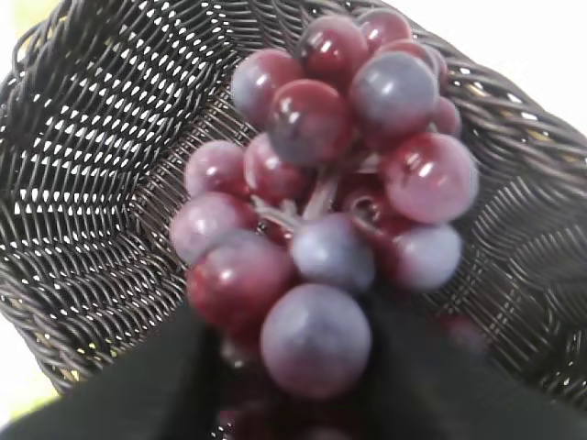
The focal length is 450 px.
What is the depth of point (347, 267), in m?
0.091
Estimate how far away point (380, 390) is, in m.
0.072
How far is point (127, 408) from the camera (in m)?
0.062
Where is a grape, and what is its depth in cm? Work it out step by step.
Pixel: (316, 332)
Opposite edges: (302, 396), (329, 287)
Apparent size = sqrt((329 - 302)^2 + (396 - 287)^2) = 112 px
Real size: about 1.9 cm
Depth = focal length * real size / apparent size = 450 * 1.9 / 112 = 7.6 cm
